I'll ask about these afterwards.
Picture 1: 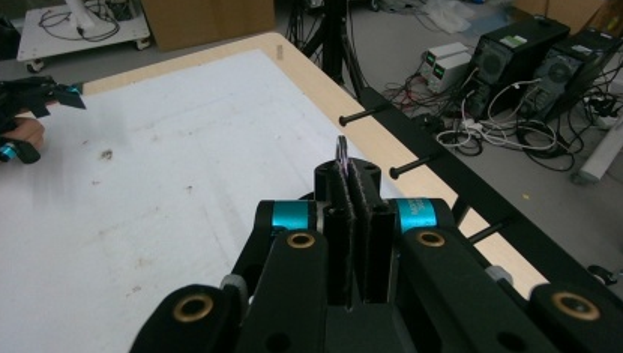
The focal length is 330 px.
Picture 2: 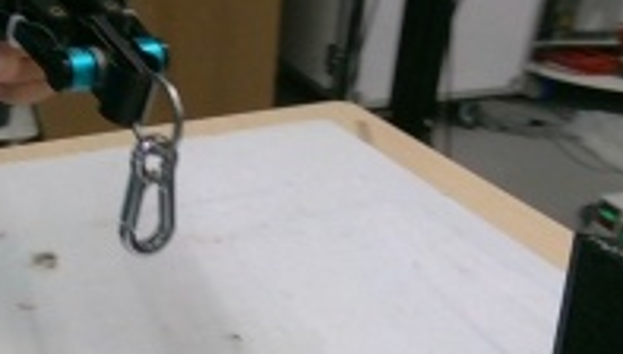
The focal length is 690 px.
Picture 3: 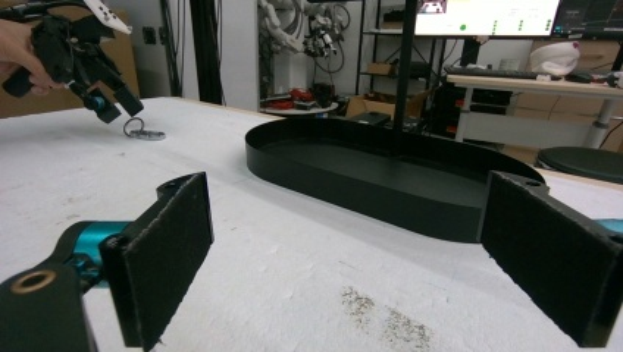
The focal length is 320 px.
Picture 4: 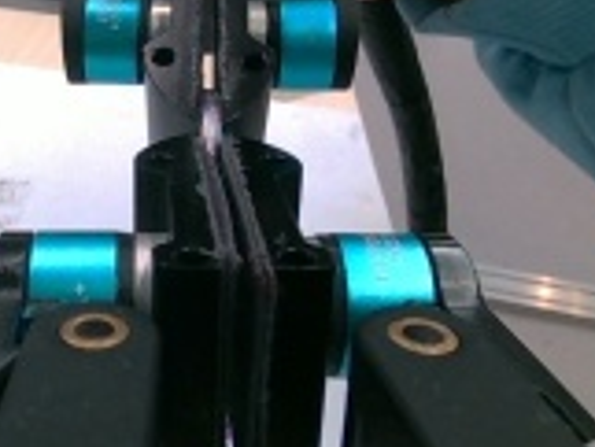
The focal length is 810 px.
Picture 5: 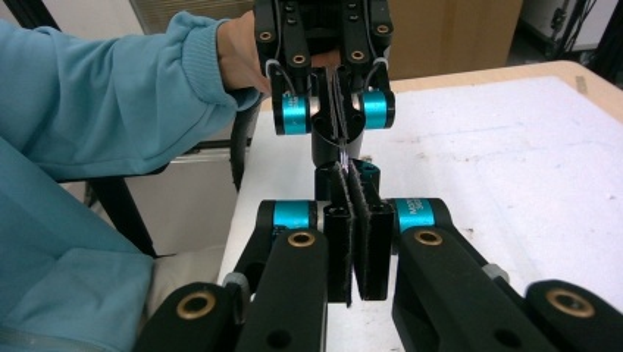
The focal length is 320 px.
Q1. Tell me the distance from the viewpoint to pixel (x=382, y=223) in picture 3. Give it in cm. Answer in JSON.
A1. {"estimate_cm": 24.9}

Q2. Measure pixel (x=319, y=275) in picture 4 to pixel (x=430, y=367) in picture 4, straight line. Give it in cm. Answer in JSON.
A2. {"estimate_cm": 1.5}

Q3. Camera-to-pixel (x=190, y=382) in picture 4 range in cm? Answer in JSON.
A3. {"estimate_cm": 8.2}

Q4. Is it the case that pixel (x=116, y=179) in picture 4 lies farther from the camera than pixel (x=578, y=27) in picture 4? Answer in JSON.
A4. {"estimate": true}

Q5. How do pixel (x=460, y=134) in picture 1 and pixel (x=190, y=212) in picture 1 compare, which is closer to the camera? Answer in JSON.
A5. {"estimate": "pixel (x=190, y=212) in picture 1"}

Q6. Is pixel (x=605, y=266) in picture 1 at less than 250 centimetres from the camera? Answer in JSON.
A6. {"estimate": true}

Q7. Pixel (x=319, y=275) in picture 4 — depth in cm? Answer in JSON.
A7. {"estimate_cm": 8.1}

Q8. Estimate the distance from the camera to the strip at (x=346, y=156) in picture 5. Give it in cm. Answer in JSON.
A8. {"estimate_cm": 11.6}

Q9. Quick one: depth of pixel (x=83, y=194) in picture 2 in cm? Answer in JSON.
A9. {"estimate_cm": 56.0}

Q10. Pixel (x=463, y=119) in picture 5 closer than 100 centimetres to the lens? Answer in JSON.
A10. {"estimate": true}

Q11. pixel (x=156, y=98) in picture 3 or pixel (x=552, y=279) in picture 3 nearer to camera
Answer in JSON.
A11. {"estimate": "pixel (x=552, y=279) in picture 3"}

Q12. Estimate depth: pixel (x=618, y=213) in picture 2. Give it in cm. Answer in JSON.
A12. {"estimate_cm": 179.8}

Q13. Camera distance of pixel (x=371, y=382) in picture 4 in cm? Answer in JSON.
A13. {"estimate_cm": 7.2}

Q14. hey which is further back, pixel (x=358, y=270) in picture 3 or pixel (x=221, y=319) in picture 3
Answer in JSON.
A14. {"estimate": "pixel (x=358, y=270) in picture 3"}

